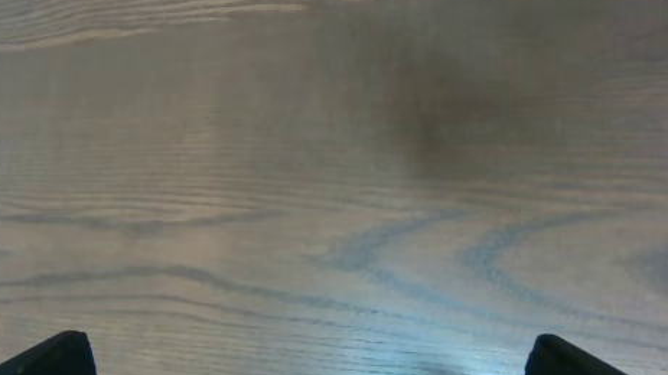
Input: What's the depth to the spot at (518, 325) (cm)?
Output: 33.5 cm
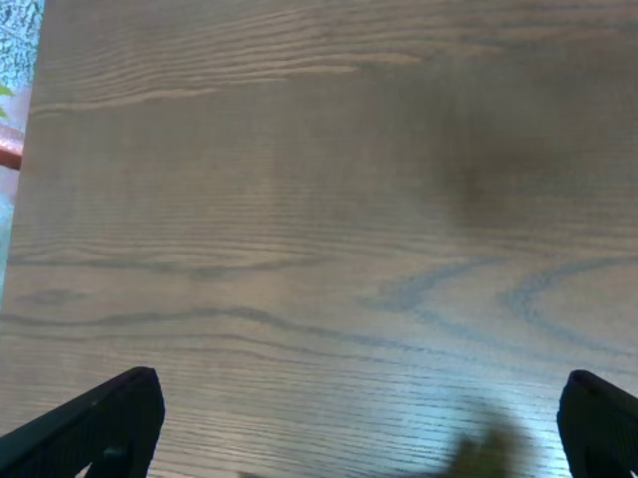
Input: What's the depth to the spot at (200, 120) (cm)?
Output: 47.6 cm
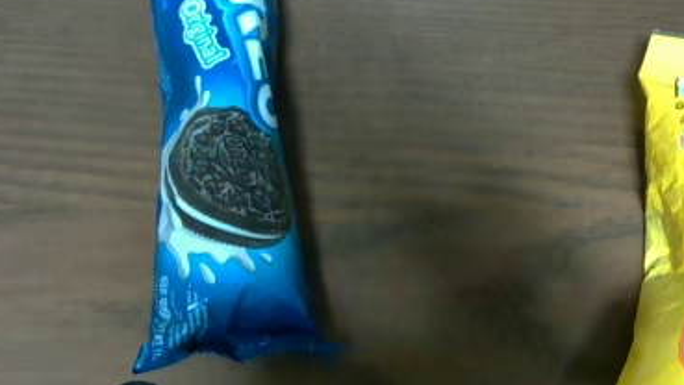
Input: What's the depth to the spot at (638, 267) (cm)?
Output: 19.8 cm
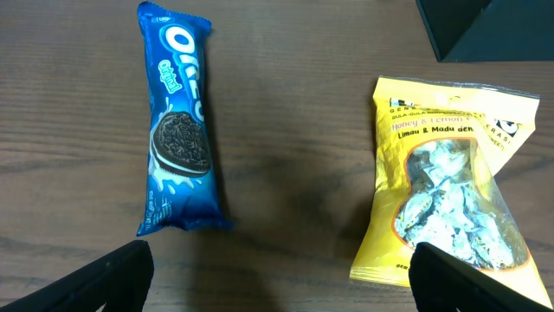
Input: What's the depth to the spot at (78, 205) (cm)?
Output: 19.7 cm
